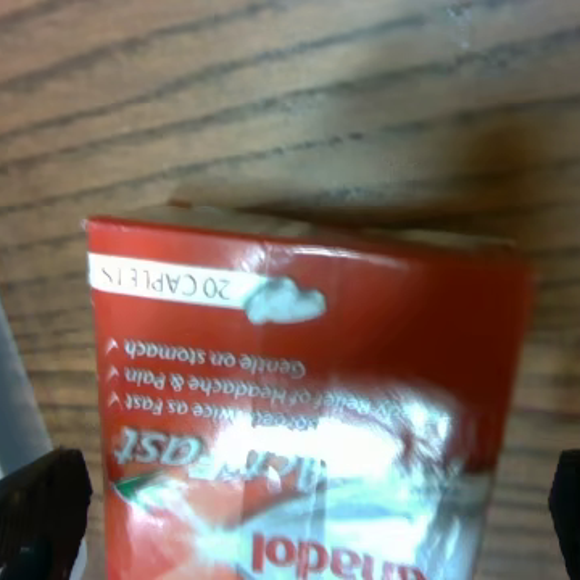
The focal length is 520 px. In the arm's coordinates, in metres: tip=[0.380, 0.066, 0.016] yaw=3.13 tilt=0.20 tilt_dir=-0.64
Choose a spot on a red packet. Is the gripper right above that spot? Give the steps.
Red packet: pixel (308, 345)
Where the gripper would land: (311, 479)
Error right in the picture ≈ 0.001 m
Error up in the picture ≈ 0.029 m
Picture right, in the arm's axes = (cos(yaw), sin(yaw)) = (cos(3.13), sin(3.13)) = (-1.000, 0.012)
Picture up, in the arm's axes = (-sin(yaw), cos(yaw)) = (-0.012, -1.000)
Move = error right * picture right + error up * picture up = 0.001 * (-1.000, 0.012) + 0.029 * (-0.012, -1.000) = (-0.001, -0.029) m
Goal = tip + move = (0.380, 0.066) + (-0.001, -0.029) = (0.379, 0.037) m
Length of the move = sqrt((-0.001)^2 + (-0.029)^2) = 0.029 m
Lined up (within 0.02 m)? 0.029 >= 0.02, so no
